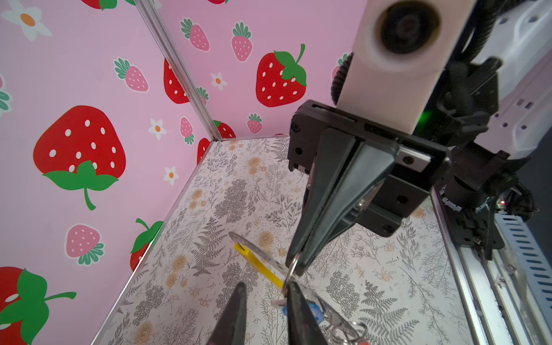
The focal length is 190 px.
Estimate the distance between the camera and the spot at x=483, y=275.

about 33.4 cm

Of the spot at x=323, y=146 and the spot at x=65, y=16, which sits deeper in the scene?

the spot at x=65, y=16

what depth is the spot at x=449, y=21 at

about 7.6 cm

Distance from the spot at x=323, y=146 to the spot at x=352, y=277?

about 35.7 cm

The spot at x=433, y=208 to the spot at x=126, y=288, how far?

about 77.8 cm

